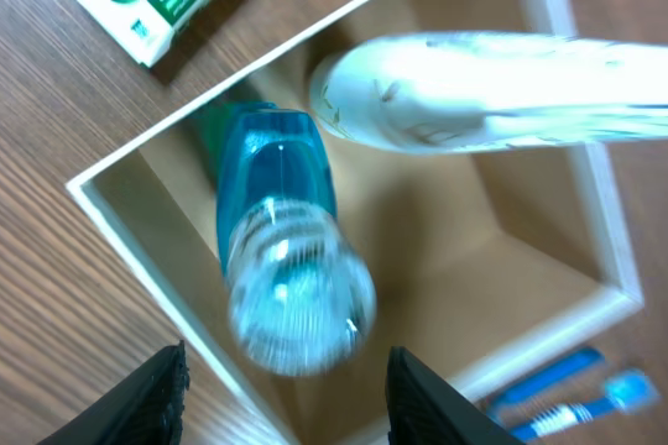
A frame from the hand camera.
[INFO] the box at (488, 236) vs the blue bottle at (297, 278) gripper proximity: the blue bottle
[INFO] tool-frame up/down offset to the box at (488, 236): 2.5 inches down
